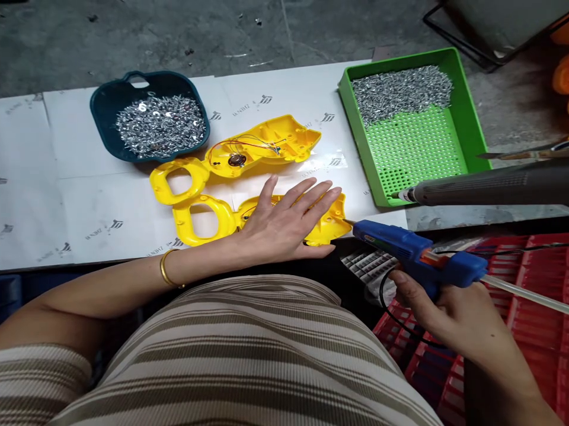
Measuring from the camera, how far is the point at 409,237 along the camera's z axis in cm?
17.7

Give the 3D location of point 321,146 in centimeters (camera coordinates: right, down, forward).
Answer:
(5.4, -13.1, 28.3)

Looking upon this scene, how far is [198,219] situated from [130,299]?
0.141 meters

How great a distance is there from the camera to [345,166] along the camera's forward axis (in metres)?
0.285

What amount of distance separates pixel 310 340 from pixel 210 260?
0.437 feet

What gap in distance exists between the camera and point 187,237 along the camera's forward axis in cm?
25.1

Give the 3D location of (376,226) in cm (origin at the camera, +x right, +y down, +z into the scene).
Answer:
(9.7, 1.9, 20.6)

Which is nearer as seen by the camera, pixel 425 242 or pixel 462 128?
pixel 425 242

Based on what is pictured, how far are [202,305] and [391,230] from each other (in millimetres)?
204

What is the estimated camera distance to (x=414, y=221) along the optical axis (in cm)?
29.2

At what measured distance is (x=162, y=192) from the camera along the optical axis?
24.5cm

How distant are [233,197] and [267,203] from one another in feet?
0.266

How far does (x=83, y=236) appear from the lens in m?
0.286

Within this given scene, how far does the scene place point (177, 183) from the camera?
0.926 ft

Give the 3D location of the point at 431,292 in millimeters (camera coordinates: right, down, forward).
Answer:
(138, 99, 183)

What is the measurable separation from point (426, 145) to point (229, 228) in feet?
1.034

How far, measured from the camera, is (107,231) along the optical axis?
0.935 feet

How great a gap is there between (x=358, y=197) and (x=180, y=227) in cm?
25.7

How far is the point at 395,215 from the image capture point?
290mm
